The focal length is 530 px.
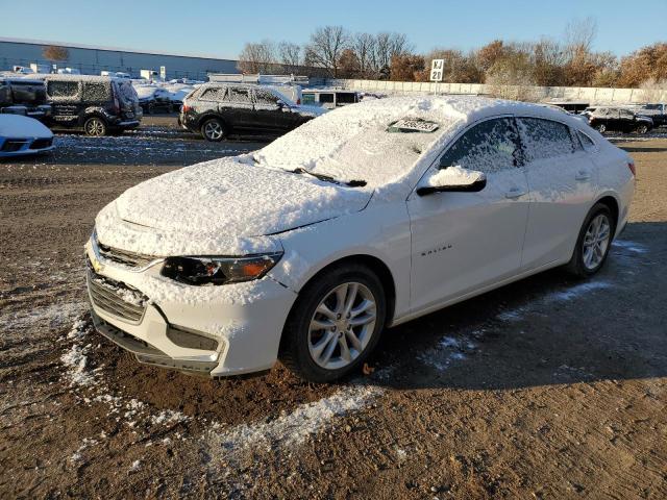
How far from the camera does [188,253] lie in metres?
2.62

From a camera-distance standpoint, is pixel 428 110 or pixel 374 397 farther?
pixel 428 110

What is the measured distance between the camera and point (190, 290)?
2.60 meters

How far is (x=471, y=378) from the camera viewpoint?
3.22m

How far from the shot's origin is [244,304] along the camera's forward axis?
258cm

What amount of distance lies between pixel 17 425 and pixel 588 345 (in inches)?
138

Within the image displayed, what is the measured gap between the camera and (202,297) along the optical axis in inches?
102

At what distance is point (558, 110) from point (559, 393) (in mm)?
2645

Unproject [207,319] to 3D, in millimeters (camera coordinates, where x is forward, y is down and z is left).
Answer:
(2600, 338, 613)

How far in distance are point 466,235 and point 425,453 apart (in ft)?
4.94

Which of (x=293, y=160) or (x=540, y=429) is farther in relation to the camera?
(x=293, y=160)

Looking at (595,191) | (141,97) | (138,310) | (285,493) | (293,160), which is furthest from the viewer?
(141,97)

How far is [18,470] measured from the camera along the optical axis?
2363 millimetres

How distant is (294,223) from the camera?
280 centimetres

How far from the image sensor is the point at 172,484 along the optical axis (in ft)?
7.58

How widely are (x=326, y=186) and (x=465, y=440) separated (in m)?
1.59

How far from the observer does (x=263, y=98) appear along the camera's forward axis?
15.7 m

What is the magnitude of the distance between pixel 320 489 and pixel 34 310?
274 centimetres

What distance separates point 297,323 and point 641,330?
8.96ft

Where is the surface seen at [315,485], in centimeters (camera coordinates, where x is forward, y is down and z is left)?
(233, 103, 8)

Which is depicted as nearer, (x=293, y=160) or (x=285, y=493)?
(x=285, y=493)

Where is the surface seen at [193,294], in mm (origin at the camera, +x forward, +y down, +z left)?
(2592, 215, 682)

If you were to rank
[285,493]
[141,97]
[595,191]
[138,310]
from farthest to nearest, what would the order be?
[141,97] → [595,191] → [138,310] → [285,493]
